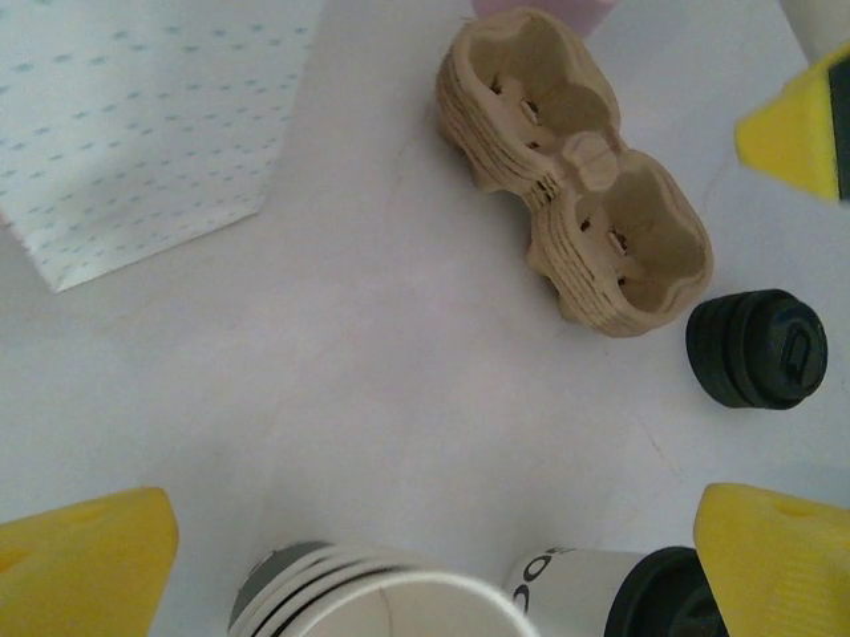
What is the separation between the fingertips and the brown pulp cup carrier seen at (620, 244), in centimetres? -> 31.1 centimetres in a straight line.
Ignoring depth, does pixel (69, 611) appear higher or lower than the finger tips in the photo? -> In the photo, pixel (69, 611) appears lower than the finger tips.
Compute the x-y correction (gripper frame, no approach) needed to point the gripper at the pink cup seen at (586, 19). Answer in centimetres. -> You'd move 11.5 centimetres right and 10.6 centimetres up.
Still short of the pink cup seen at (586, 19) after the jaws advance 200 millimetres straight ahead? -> Yep
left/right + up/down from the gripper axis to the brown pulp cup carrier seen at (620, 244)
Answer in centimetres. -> It's 13.2 centimetres right and 3.9 centimetres down.
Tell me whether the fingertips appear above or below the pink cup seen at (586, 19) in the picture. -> In the picture, the fingertips are below the pink cup seen at (586, 19).
